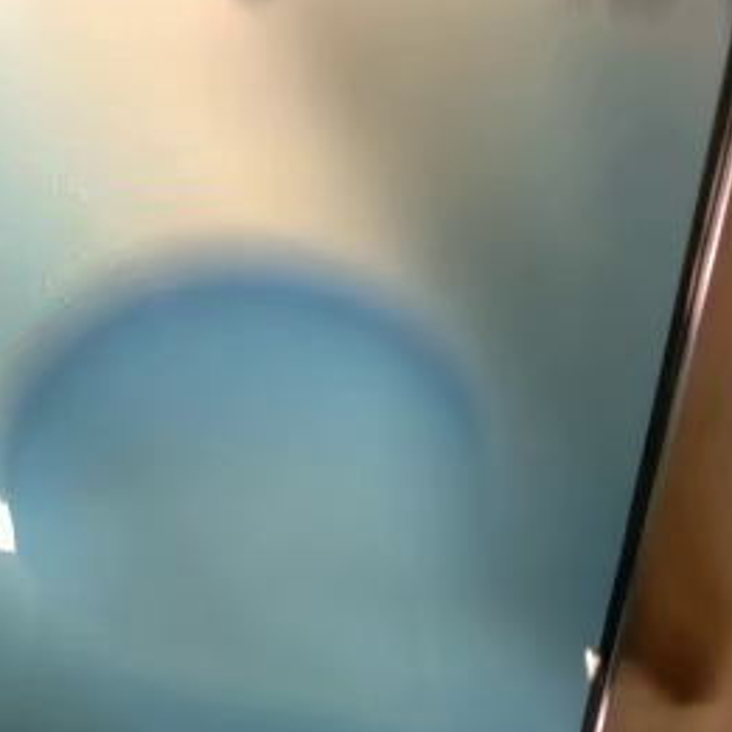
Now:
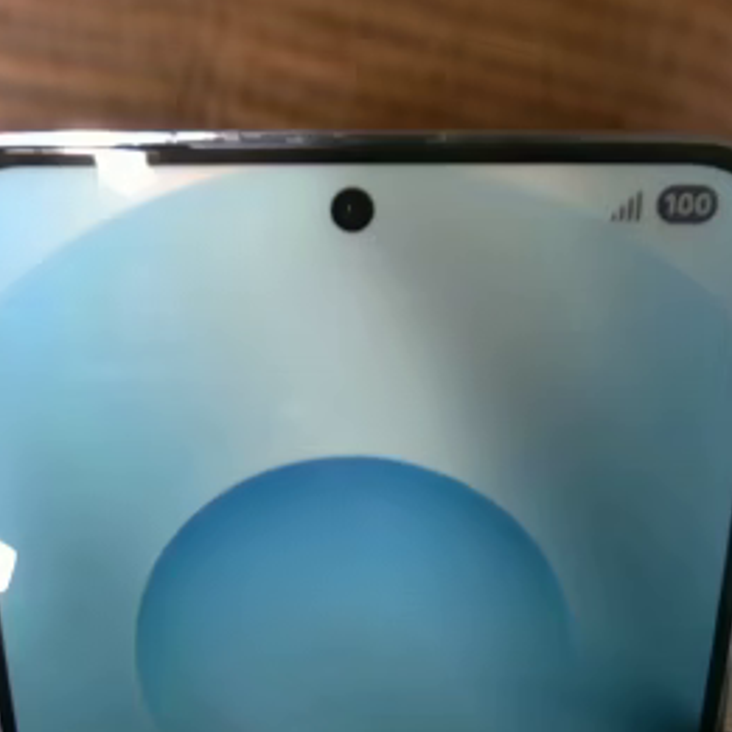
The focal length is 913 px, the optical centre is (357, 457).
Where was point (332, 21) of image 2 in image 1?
out of view
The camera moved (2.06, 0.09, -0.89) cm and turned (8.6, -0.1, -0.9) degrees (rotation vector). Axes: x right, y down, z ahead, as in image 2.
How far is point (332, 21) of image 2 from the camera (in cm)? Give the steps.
Same point in image 1: out of view, so can't triangulate
Depth by eye ≈ 7.7 cm
